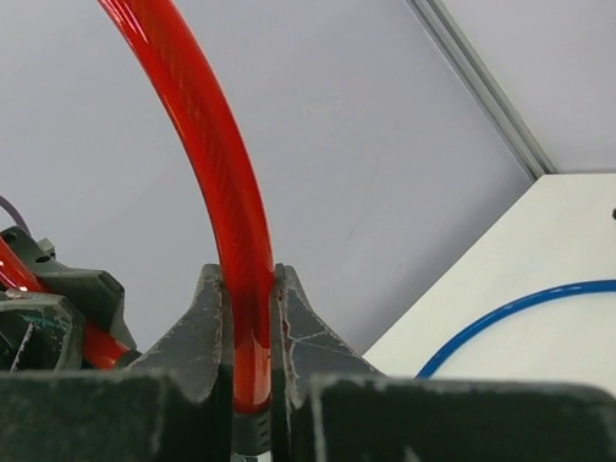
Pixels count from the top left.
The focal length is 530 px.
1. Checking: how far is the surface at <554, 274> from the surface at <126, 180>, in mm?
564
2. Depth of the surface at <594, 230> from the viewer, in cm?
69.5
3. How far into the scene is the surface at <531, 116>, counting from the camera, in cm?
84.8
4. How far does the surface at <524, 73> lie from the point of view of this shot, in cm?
79.2
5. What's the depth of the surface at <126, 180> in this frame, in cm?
70.6
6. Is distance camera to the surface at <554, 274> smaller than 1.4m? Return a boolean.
true
